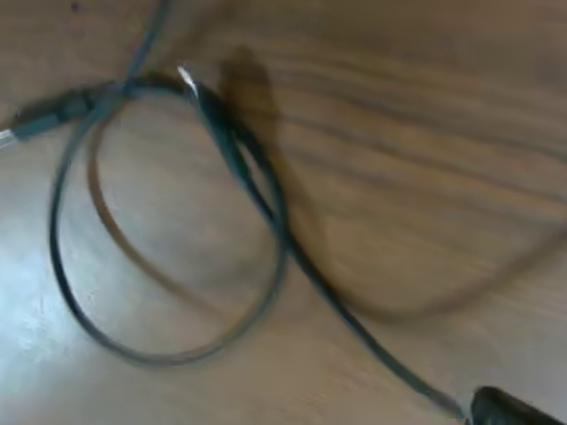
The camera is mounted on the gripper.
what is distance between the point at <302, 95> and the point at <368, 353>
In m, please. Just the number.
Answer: 0.091
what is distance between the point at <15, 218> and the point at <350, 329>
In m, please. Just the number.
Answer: 0.156
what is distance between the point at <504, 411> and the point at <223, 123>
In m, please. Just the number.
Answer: 0.130
